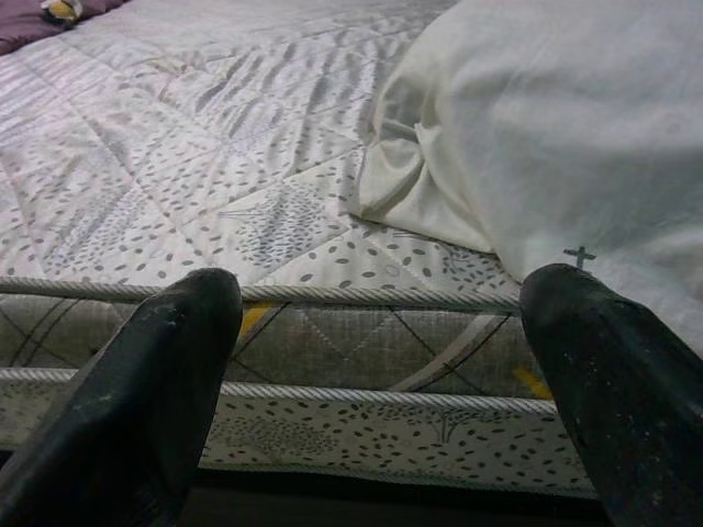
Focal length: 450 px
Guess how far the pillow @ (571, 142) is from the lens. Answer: About 24.5 cm
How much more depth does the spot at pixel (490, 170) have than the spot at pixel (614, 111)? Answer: About 4.7 cm
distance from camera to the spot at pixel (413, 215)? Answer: About 32.2 cm
